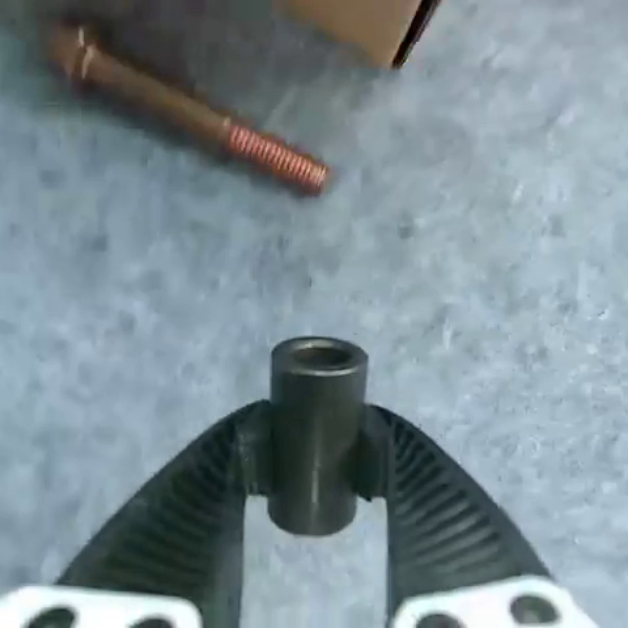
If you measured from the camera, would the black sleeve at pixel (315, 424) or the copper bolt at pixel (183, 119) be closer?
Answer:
It looks like the black sleeve is nearer.
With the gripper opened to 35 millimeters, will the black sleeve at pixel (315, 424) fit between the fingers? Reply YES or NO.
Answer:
YES
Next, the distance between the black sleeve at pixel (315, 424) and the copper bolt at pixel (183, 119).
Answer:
Roughly 3.4 inches in a straight line.
